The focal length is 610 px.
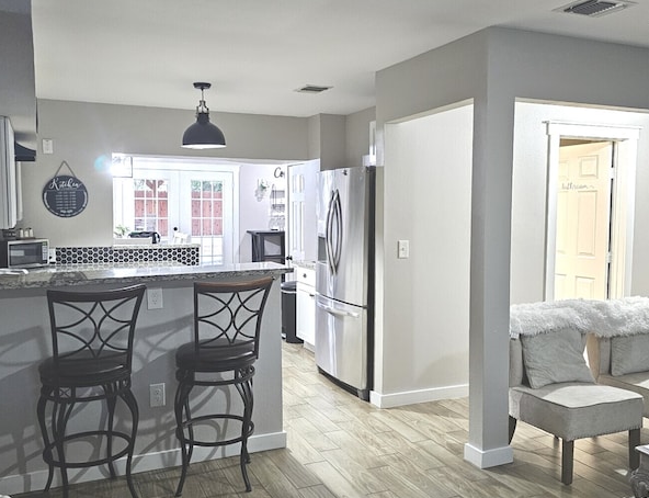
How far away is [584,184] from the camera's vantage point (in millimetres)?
5038

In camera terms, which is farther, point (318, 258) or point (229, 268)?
point (318, 258)

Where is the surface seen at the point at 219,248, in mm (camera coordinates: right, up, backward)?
(-1617, 9, -9349)

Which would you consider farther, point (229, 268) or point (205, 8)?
point (229, 268)

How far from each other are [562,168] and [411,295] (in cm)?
191

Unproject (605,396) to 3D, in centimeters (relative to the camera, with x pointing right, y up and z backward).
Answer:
(152, -80, -329)

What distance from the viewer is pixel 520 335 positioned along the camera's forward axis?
11.6ft

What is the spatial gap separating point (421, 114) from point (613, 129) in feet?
5.90

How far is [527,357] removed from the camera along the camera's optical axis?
11.6 feet

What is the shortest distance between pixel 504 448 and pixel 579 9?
7.80 ft

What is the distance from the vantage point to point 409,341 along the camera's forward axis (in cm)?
454

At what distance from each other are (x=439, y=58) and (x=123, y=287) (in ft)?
7.52

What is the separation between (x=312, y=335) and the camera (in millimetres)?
6173

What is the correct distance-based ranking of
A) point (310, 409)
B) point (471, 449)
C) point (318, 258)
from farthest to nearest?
point (318, 258), point (310, 409), point (471, 449)

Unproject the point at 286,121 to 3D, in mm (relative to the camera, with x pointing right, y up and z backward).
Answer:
(-395, 1331, -6299)

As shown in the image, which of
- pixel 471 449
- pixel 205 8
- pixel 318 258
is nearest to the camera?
pixel 205 8

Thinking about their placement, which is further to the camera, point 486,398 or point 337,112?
point 337,112

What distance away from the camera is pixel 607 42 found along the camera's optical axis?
11.7 feet

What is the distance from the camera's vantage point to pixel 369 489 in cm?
316

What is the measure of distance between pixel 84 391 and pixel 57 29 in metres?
1.95

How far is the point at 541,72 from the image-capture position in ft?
11.1

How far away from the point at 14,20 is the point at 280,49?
3.01m

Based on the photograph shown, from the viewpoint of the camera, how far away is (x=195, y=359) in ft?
10.0
